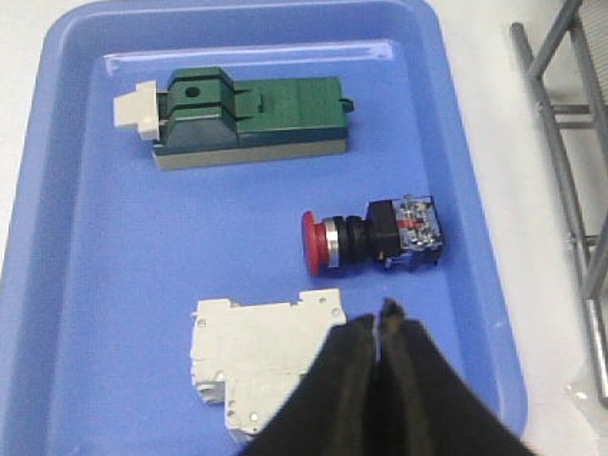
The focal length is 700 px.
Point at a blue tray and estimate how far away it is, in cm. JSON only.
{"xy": [95, 428], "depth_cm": 35.5}
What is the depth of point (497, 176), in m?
0.452
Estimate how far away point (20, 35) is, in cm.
49.8
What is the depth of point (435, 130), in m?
0.440
